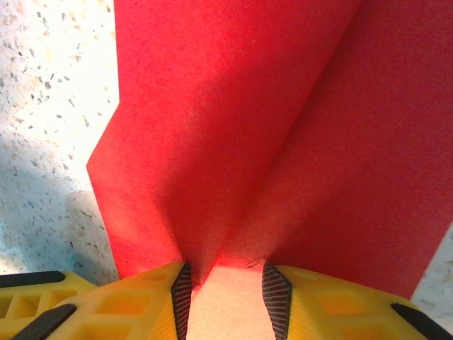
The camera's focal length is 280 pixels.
(1) Check the wrist cam and decide if the hand goes up or down to aim at the paper near (233, 127).
Solution: Up
